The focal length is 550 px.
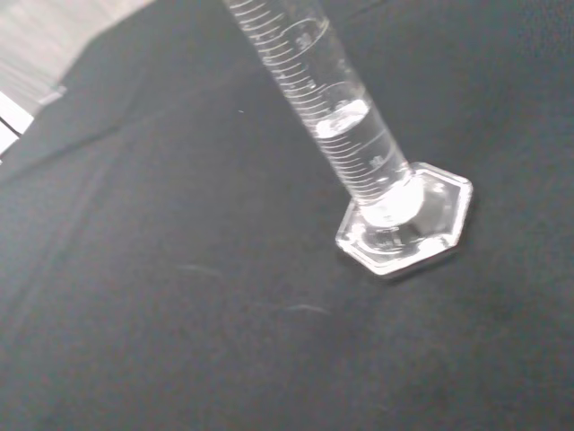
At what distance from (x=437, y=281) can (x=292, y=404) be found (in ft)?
0.248

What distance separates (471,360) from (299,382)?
2.72 inches

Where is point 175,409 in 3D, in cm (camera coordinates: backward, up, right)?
(-24.8, -8.7, -5.1)

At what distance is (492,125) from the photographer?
26.4 cm

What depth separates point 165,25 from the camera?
2.192 ft

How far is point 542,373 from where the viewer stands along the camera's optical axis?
0.177 meters

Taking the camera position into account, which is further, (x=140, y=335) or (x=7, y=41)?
(x=7, y=41)

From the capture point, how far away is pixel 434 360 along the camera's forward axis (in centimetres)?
19.9

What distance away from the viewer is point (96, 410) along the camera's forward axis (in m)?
0.276

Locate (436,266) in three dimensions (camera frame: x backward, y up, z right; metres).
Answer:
(-0.226, -0.020, 0.060)

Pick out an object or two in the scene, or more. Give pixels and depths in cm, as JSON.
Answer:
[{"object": "black cloth", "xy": [162, 295], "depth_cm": 31.0}]

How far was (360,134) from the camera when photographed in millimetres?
211

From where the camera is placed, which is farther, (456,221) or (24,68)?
(24,68)

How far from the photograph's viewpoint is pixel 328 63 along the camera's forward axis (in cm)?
19.3

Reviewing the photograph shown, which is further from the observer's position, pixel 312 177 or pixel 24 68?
pixel 24 68

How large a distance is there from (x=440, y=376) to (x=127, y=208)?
0.278 metres

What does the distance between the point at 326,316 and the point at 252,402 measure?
47 mm

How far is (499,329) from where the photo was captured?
0.636 ft
